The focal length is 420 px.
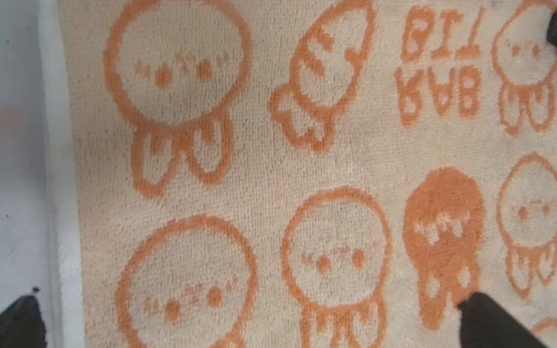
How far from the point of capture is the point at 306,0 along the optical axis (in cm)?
16.5

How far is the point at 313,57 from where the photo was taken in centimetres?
17.1

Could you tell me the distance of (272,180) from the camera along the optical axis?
17.2 centimetres

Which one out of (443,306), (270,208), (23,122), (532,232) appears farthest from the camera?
(532,232)

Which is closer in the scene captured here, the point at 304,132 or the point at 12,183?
the point at 12,183

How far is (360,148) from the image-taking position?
187 mm

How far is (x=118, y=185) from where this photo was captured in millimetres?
147

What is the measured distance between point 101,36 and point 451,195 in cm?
17.0

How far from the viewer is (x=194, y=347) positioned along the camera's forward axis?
0.17m

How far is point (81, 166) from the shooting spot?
141mm

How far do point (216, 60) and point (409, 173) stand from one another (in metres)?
0.10

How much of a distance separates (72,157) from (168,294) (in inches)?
2.23

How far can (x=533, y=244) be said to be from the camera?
244 millimetres

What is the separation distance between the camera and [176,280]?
0.530 ft

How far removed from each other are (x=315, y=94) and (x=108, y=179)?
85 millimetres

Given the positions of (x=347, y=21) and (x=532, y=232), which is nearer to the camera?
(x=347, y=21)

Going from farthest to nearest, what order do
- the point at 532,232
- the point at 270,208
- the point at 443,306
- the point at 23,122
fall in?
1. the point at 532,232
2. the point at 443,306
3. the point at 270,208
4. the point at 23,122

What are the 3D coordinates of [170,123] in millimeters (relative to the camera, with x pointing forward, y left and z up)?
(151, 39, 18)

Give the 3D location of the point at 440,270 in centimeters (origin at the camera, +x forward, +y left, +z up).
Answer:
(21.7, -7.5, -4.0)

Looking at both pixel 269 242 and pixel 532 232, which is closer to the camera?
pixel 269 242

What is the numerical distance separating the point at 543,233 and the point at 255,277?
0.547ft

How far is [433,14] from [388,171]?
0.07 meters

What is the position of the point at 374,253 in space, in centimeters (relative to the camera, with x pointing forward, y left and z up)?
(19.8, -4.1, -3.0)
